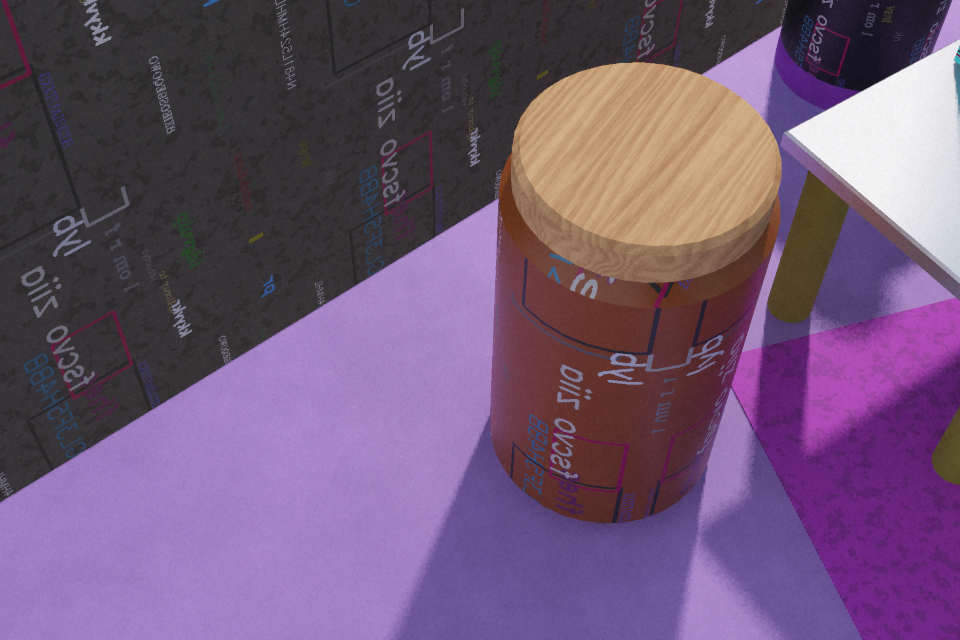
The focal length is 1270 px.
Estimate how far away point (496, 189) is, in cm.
91.3
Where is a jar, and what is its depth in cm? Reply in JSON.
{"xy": [626, 284], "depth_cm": 34.8}
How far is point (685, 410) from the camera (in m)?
0.397
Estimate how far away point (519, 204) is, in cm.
35.7
